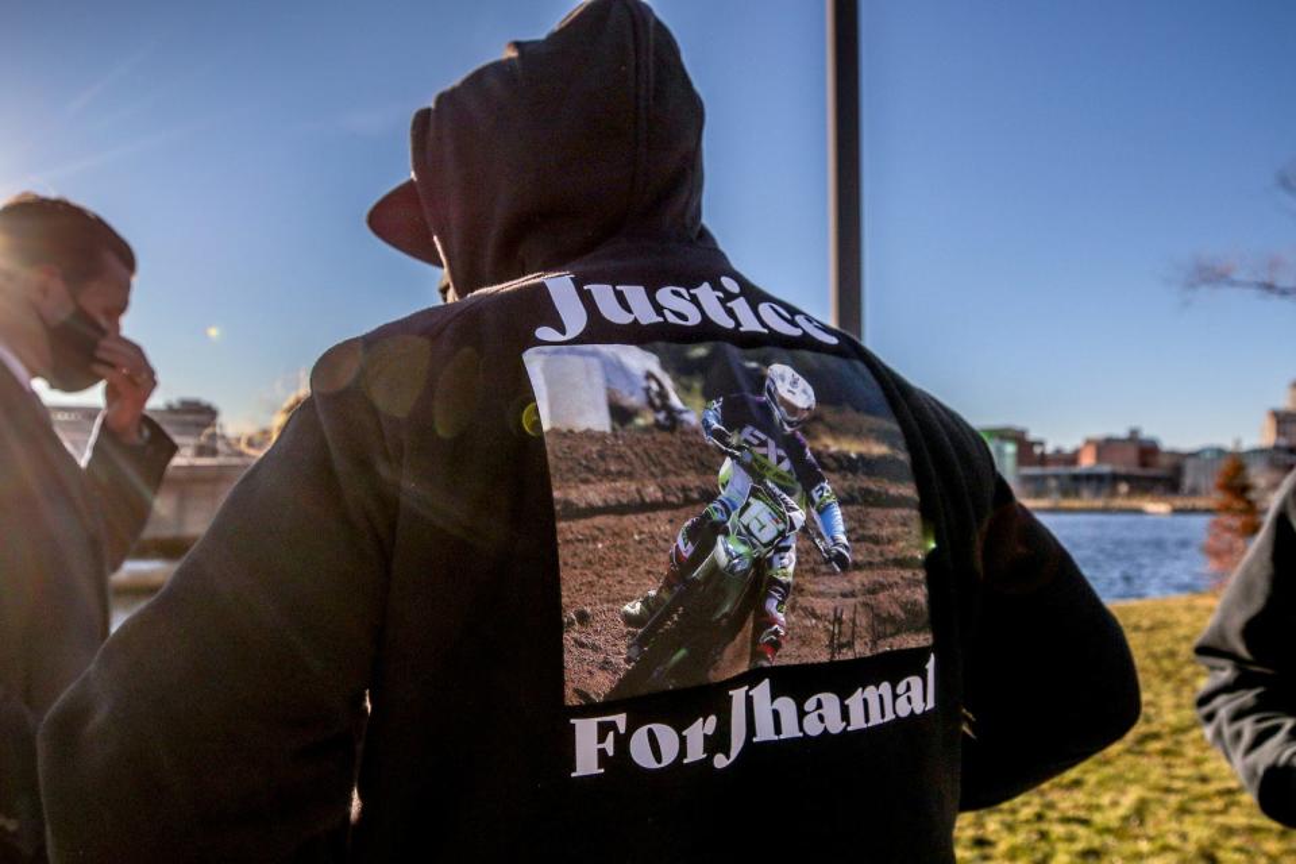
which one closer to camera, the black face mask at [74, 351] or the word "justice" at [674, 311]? The word "justice"
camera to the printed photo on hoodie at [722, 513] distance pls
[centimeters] Approximately 76.1 cm
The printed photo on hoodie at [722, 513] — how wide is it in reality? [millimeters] Approximately 267 mm
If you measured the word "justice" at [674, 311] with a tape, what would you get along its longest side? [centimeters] Approximately 20.9 cm
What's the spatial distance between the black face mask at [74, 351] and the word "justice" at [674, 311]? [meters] Approximately 1.127 m
